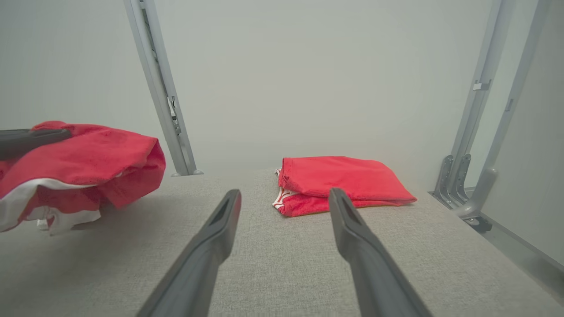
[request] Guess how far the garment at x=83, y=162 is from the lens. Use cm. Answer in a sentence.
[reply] From the viewpoint of this photo, the garment at x=83, y=162 is 19.4 cm away.
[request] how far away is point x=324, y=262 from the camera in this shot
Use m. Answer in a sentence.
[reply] Measured from the camera, point x=324, y=262 is 0.240 m away.
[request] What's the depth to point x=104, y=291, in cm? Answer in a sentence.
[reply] Point x=104, y=291 sits 21.5 cm from the camera.
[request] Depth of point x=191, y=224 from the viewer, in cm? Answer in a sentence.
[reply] The range from the camera to point x=191, y=224 is 30.2 cm.
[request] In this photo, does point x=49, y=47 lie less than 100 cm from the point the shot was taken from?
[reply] yes
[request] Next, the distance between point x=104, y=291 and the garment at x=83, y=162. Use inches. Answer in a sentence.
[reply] distance from point x=104, y=291 to the garment at x=83, y=162 is roughly 5.2 in
